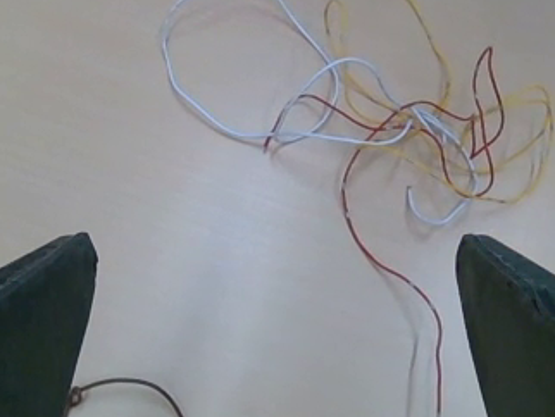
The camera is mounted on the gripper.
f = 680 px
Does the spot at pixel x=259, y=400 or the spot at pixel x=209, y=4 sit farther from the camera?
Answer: spot at pixel x=209, y=4
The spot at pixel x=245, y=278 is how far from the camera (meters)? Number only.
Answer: 0.334
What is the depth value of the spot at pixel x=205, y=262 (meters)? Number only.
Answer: 0.335
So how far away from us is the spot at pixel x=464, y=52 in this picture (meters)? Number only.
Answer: 0.397
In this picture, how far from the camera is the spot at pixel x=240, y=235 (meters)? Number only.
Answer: 0.342
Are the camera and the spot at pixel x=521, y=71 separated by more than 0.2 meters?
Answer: Yep
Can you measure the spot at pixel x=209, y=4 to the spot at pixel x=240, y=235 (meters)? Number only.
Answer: 0.143
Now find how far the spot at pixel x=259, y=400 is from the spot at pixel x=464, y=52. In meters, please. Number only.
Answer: 0.233
